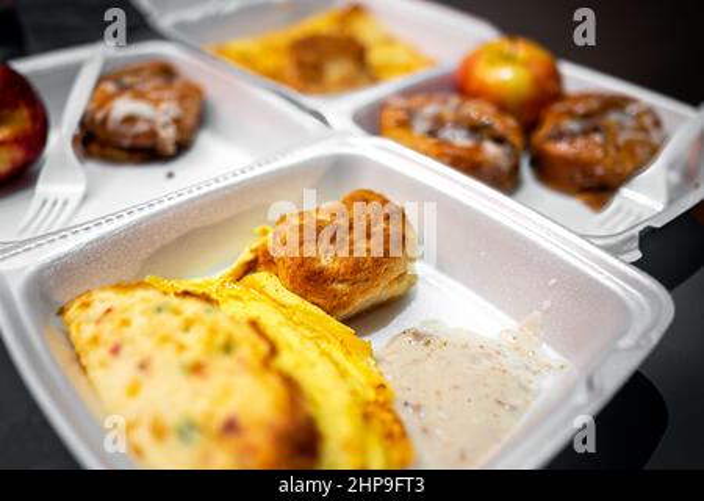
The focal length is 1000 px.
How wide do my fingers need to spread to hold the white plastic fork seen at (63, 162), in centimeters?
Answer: Probably around 2.3 centimeters.
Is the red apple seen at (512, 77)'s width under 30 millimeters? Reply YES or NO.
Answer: NO.
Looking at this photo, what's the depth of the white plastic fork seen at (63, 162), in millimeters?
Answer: Depth: 576 millimeters.
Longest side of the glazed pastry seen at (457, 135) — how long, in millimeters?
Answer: I'd say 87 millimeters.
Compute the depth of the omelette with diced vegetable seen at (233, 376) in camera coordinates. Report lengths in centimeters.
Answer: I'd say 40.3 centimeters.
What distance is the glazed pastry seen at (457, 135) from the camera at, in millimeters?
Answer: The camera is 588 millimeters from the glazed pastry seen at (457, 135).
